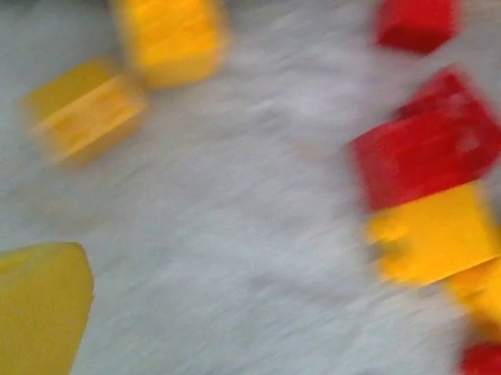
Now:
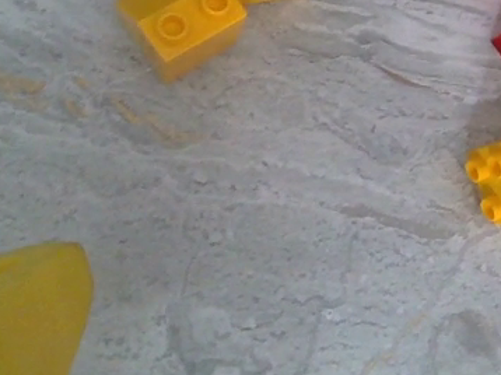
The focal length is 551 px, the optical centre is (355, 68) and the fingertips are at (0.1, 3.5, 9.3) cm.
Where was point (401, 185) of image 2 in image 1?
[303, 254]
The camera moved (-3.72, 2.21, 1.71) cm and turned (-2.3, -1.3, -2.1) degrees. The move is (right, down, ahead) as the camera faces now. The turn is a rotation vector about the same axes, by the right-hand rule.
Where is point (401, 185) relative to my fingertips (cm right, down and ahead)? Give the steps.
In image 1: (303, 254)
Lens distortion: small
Without the rotation = (303, 254) rotated by (2.3, 1.3, 2.1) degrees = (310, 228)
Disparity in x = 310 - 401 = -91 px
Pixels from centre = 310 - 355 = -45 px
Depth = (focal length * move right - pixels from centre * move ahead) / disparity = (551 * (-3.72) - (-45) * 1.71) / (-91) = (-2049.72 - (-76.95)) / (-91) = -1972.77 / (-91) = 21.7 cm
Right of the camera = (x - centre x) * depth / focal length = (401 - 355) * 21.7 / 551 = 1.8 cm
Down from the camera = (y - centre y) * depth / focal length = (185 - 68) * 21.7 / 551 = 4.6 cm
From the fingertips = (right, down, depth) - fingertips = (1.8, 4.6, 21.7) - (0.1, 3.5, 9.3) = (1.7, 1.1, 12.4) cm
Between the fingers? no
